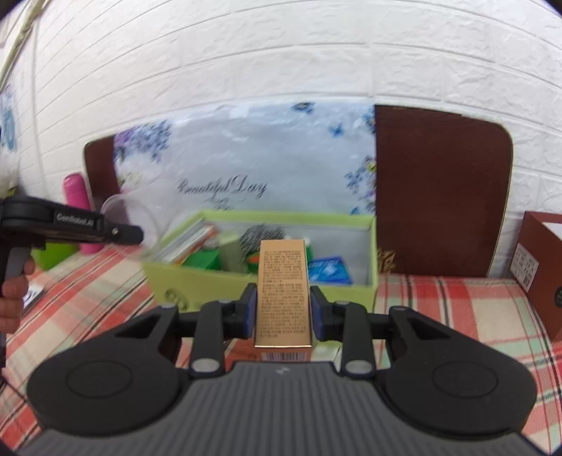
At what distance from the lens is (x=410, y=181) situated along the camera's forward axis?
0.313 metres

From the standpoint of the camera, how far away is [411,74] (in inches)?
10.78

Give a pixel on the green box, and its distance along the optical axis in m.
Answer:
[211, 281], 0.259 m

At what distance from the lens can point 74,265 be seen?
44.8 centimetres

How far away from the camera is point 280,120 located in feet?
1.093

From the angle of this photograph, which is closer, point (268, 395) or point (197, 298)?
point (268, 395)

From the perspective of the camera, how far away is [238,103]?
14.18 inches

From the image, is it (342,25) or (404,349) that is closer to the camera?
(404,349)

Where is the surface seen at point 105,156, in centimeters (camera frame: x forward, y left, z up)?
(46.3, 38.5, 15.4)

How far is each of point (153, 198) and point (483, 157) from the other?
0.550 meters

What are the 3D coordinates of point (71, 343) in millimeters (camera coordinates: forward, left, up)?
(254, 301, -167)

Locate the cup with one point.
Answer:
[130, 221]

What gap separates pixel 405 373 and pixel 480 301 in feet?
1.083

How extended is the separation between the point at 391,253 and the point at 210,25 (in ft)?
1.504

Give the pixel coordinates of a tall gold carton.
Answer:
[283,288]

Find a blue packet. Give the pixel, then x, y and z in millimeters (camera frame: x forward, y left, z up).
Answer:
[330, 270], at (294, -56, -50)

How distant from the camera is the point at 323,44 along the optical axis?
11.47 inches

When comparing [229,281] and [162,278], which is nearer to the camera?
[229,281]

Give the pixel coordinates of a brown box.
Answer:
(541, 260)

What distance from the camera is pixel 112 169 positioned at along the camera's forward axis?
1.528 ft

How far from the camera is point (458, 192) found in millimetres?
295

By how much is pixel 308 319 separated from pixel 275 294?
0.90 inches
